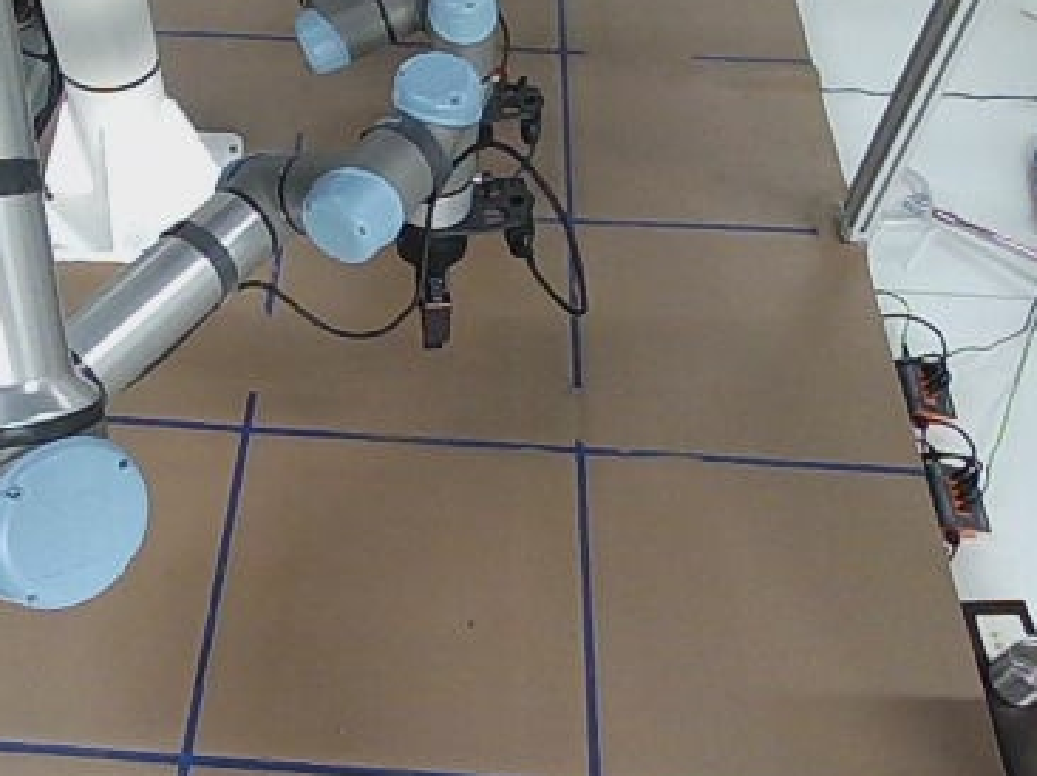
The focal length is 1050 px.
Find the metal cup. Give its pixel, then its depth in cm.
(1021, 672), 108.6 cm
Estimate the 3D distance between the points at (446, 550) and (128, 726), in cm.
38.1
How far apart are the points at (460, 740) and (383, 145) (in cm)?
56.6
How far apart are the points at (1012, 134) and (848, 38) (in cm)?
34.1
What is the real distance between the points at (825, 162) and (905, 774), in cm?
92.3
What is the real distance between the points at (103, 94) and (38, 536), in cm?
82.3
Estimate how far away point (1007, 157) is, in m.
1.71
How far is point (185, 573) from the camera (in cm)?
114.2
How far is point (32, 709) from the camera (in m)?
1.05
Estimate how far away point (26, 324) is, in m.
0.65
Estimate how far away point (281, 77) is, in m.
1.65
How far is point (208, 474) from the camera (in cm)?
121.8
